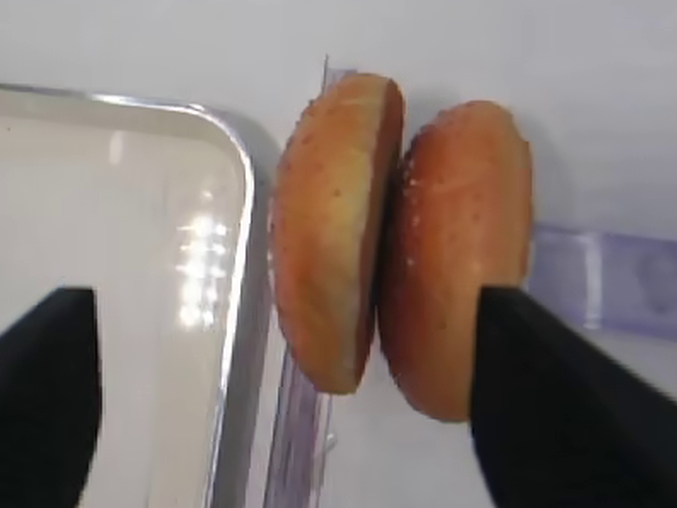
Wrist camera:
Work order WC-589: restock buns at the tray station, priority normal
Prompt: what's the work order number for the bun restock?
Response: WC-589

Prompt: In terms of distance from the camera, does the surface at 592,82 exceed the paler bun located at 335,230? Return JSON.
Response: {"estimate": true}

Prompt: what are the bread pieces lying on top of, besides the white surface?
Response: Clear plastic strips

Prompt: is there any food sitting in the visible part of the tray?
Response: No, the visible part of the tray is empty.

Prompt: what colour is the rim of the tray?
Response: Shiny silver

